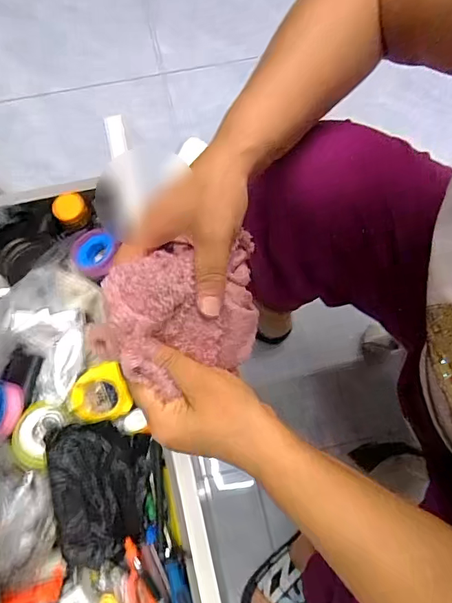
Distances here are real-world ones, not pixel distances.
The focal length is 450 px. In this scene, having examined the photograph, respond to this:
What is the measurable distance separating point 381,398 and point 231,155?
656mm

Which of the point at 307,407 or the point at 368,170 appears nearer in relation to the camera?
the point at 368,170

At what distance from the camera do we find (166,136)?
3.299 ft

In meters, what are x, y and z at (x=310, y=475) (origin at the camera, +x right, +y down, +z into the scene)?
(0.055, 0.114, 0.299)

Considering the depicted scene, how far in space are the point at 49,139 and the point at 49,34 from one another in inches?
13.12

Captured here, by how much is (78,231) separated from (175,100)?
499mm

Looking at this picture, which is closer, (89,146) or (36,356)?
(36,356)

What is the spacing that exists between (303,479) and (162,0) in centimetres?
124.7

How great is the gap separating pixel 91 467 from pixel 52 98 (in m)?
0.836

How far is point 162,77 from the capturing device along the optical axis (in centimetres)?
102.3

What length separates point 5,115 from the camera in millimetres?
989

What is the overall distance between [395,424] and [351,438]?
84 mm

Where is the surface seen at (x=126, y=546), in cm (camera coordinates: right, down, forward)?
(-12.5, 30.6, 56.1)

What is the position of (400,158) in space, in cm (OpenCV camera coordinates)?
(17.5, -14.3, 45.5)

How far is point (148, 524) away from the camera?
582mm

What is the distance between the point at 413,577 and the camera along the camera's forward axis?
11.18 inches

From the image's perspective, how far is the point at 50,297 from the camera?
60.5 centimetres

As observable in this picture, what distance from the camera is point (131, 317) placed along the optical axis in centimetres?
29.4

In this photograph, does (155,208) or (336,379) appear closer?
(155,208)

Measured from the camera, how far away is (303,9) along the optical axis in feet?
1.176

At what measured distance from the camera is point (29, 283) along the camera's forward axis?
2.023 feet

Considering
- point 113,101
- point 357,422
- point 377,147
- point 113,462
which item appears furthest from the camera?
point 113,101

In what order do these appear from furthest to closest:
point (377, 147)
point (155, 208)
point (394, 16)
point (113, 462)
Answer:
point (113, 462) → point (377, 147) → point (394, 16) → point (155, 208)
